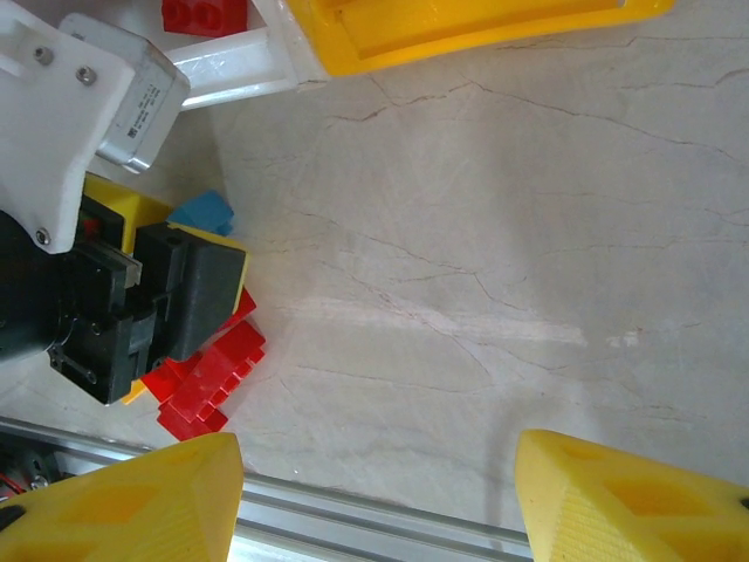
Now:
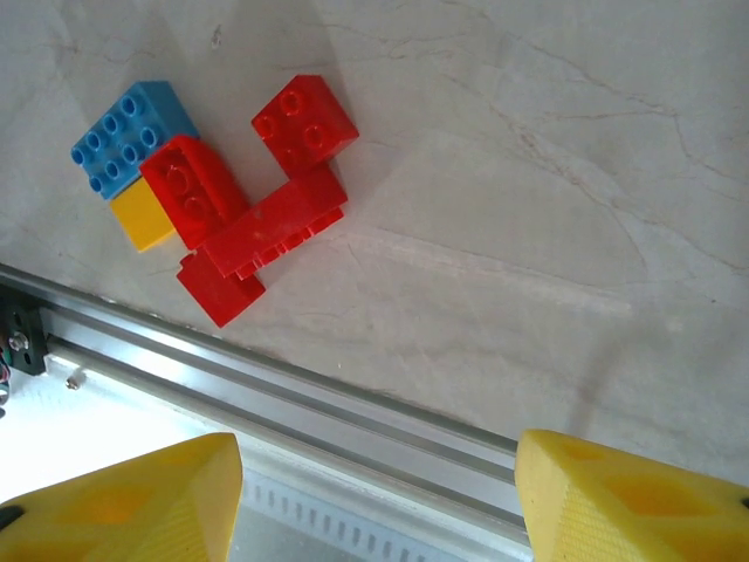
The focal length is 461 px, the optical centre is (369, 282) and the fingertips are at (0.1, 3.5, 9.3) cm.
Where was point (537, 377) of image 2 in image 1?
[441, 463]
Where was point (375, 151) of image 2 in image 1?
[282, 313]
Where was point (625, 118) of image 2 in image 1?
[443, 278]
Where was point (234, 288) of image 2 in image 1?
[201, 424]
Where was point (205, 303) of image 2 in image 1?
[181, 437]
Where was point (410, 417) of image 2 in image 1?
[359, 506]
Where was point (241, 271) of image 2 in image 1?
[201, 413]
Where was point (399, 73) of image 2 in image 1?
[286, 261]
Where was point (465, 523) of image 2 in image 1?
out of view
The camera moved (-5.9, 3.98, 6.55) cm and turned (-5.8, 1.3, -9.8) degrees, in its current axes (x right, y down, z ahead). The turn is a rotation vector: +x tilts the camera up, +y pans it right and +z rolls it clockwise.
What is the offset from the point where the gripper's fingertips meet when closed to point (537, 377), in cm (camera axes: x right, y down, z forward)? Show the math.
Same point in image 1: (441, 463)
Lens distortion: small
With the camera's turn undone = (441, 463) rotated by (5.8, -1.3, 9.8) degrees = (401, 419)
Parallax in x = 401 - 537 = -136 px
Pixels from centre = 401 - 369 = 32 px
Depth = (focal length * move right - pixels from centre * move ahead) / parallax = (461 * (-5.9) - 32 * 6.55) / (-136) = (-2719.9 - 209.6) / (-136) = -2929.5 / (-136) = 21.5 cm
Right of the camera = (x - centre x) * depth / focal length = (537 - 369) * 21.5 / 461 = 7.8 cm
Down from the camera = (y - centre y) * depth / focal length = (377 - 282) * 21.5 / 461 = 4.4 cm
Offset = (right, down, depth) - fingertips = (7.8, 4.4, 21.5) - (0.1, 3.5, 9.3) = (7.7, 0.9, 12.2) cm
If I closed now, would that point be between the fingertips? no
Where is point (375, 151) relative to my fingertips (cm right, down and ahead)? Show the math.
Same point in image 1: (282, 313)
Lens distortion: small
With the camera's turn undone = (282, 313) rotated by (5.8, -1.3, 9.8) degrees = (271, 250)
Parallax in x = 271 - 375 = -104 px
Pixels from centre = 271 - 369 = -98 px
Depth = (focal length * move right - pixels from centre * move ahead) / parallax = (461 * (-5.9) - (-98) * 6.55) / (-104) = (-2719.9 - (-641.9)) / (-104) = -2078 / (-104) = 20.0 cm
Right of the camera = (x - centre x) * depth / focal length = (375 - 369) * 20.0 / 461 = 0.3 cm
Down from the camera = (y - centre y) * depth / focal length = (151 - 282) * 20.0 / 461 = -5.7 cm
Offset = (right, down, depth) - fingertips = (0.3, -5.7, 20.0) - (0.1, 3.5, 9.3) = (0.2, -9.2, 10.7) cm
If I closed now, would that point be between the fingertips? no
